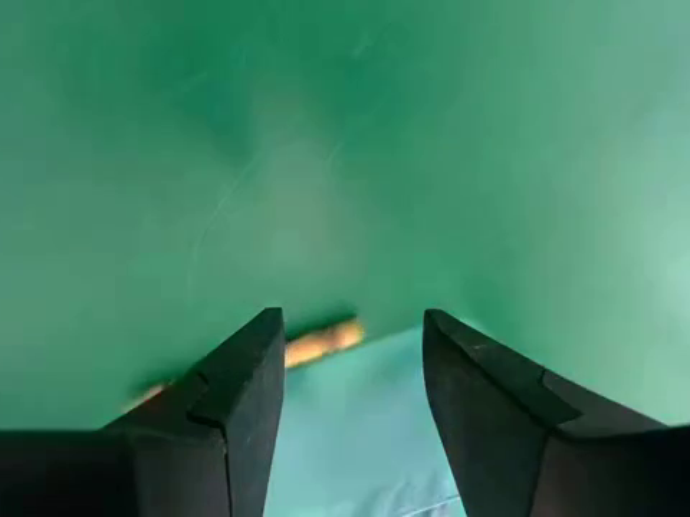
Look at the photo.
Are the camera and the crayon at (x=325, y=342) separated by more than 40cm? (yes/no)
No.
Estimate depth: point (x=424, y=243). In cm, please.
16.2
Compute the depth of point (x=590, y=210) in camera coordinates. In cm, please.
16.9
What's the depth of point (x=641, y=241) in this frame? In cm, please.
18.2
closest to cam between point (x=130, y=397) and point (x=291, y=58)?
point (x=291, y=58)
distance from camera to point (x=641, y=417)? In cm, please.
6.5
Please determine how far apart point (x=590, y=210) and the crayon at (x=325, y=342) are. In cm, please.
10.5
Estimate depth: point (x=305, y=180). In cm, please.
14.1
